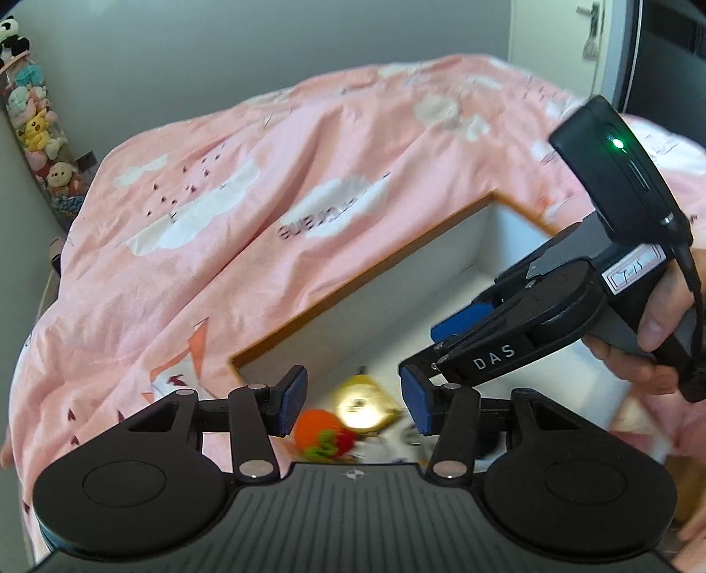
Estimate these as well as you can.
true distance the toy near [319, 425] to the tape measure near [362, 403] = 46 mm
the point at [247, 94] → the point at [100, 123] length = 852 mm
lens-to-toy near [319, 425] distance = 244 mm
less depth (the point at [419, 135] vs the tape measure near [362, 403]) = the tape measure near [362, 403]
farther from lens, the point at [592, 189] or the point at [387, 347] = the point at [387, 347]
